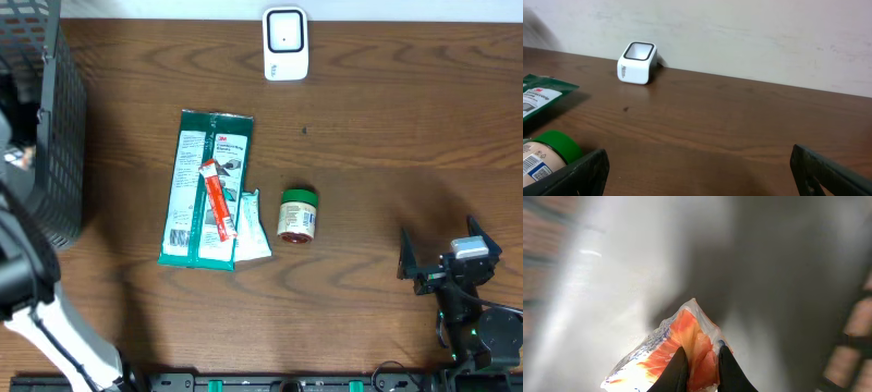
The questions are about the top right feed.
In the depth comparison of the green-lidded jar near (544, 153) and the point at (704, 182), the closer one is the green-lidded jar near (544, 153).
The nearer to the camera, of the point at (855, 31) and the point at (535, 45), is the point at (855, 31).
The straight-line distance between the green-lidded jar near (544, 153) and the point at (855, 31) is 729 millimetres.
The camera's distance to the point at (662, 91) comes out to 482 millimetres.
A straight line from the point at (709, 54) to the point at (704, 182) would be 421 millimetres long.
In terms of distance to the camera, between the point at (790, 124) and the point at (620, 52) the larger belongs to the point at (620, 52).
